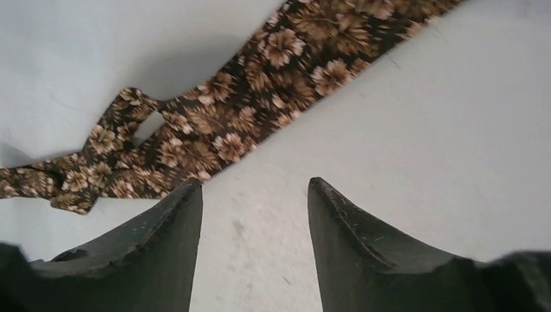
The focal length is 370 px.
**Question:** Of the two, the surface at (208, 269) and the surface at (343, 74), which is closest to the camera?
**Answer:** the surface at (343, 74)

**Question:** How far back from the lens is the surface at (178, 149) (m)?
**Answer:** 0.295 m

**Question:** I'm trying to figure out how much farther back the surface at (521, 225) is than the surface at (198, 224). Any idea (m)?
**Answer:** 0.078 m

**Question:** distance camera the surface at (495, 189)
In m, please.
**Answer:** 0.216 m

